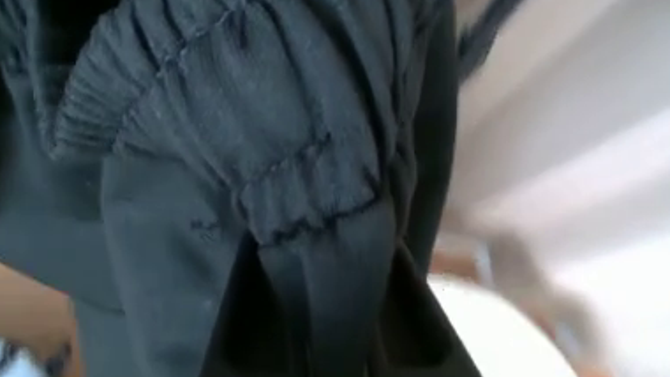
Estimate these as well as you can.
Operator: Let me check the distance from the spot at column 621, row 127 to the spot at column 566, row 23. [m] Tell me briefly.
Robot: About 0.142 metres apart.
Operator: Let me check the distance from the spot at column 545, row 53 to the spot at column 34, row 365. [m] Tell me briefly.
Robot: About 0.853 metres apart.
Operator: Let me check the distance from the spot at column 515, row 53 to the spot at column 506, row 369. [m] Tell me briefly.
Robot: About 0.571 metres apart.
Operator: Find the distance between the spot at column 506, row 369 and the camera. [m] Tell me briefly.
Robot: Approximately 1.060 metres.
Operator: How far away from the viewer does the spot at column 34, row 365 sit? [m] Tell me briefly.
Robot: Roughly 0.793 metres.
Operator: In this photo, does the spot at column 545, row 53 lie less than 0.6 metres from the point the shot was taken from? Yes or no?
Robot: no
